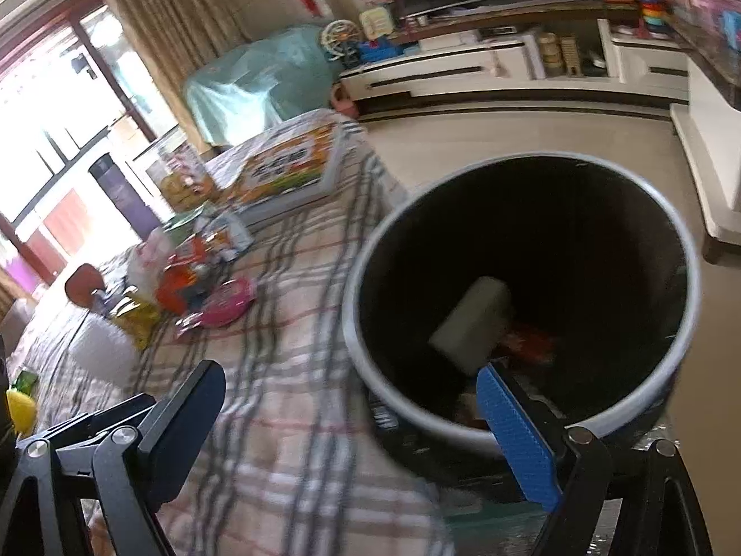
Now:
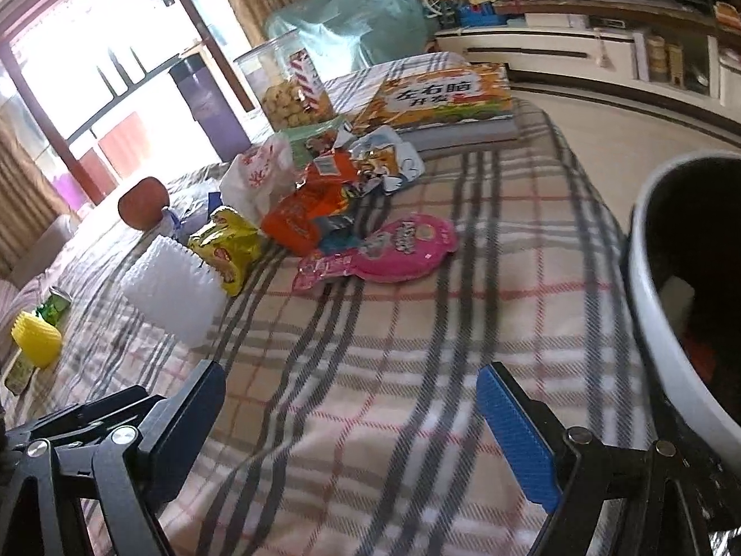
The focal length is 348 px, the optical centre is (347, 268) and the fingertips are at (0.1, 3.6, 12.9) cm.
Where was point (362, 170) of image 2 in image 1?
[209, 248]
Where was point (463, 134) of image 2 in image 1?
[285, 203]
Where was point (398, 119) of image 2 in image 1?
[247, 196]
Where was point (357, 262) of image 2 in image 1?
[203, 315]
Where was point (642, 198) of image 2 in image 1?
[376, 233]
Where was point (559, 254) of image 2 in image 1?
[307, 290]
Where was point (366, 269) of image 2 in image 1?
[206, 319]
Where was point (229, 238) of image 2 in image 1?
[135, 310]
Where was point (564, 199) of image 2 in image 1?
[337, 244]
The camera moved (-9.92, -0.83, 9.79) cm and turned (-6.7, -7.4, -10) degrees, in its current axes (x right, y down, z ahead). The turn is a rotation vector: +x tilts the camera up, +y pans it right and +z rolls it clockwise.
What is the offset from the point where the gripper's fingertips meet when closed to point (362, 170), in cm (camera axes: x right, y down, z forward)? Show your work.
Same point in image 1: (209, 248)
Lens distortion: too large to triangulate
Depth by eye ≈ 24.6 cm
Right of the camera ≈ 1.1 cm
Down from the camera ≈ -7.2 cm
From the fingertips = (right, down, depth) − fingertips = (1.1, -7.2, 24.6) − (0.1, 3.6, 12.9) = (1.0, -10.8, 11.7) cm
Between the fingers? no
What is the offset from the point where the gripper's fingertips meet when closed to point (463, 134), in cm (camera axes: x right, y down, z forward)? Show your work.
Same point in image 1: (285, 203)
Lens distortion: too large to triangulate
Depth by eye ≈ 26.2 cm
Right of the camera ≈ 9.6 cm
Down from the camera ≈ -11.1 cm
From the fingertips = (right, down, depth) − fingertips = (9.6, -11.1, 26.2) − (0.1, 3.6, 12.9) = (9.5, -14.7, 13.3) cm
Between the fingers? no
